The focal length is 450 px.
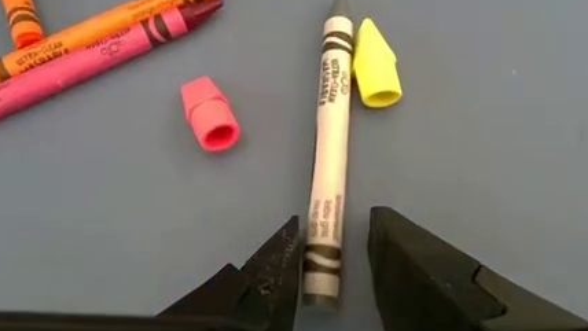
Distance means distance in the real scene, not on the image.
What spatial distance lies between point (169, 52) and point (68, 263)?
59mm

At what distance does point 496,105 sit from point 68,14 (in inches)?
4.76

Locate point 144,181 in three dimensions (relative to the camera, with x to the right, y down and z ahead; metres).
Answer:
(-0.036, 0.004, 0.107)

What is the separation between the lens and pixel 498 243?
0.100m

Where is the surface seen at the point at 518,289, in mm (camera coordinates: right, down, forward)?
(33, 18, 66)

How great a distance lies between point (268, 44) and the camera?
0.120m

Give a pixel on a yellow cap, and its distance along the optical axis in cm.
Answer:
(377, 63), 11.0 cm

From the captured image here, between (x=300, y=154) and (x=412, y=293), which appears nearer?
(x=412, y=293)

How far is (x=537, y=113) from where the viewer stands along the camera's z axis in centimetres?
11.2

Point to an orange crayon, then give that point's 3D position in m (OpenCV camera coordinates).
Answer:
(77, 32), at (-0.057, -0.035, 0.115)

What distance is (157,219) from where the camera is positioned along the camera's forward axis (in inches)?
4.10

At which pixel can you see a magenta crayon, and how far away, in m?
(63, 70), 0.112 m

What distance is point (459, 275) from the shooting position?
70 mm

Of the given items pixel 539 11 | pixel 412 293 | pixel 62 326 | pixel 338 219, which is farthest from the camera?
pixel 539 11

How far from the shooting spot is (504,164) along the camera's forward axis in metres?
0.107

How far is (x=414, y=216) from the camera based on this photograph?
103mm

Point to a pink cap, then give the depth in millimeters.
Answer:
(210, 116), 105 millimeters

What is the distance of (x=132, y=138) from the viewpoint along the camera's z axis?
0.111m

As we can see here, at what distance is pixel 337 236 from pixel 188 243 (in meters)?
0.034

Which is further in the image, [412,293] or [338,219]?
[338,219]

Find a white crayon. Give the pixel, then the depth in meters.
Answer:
(326, 161), 0.101 meters
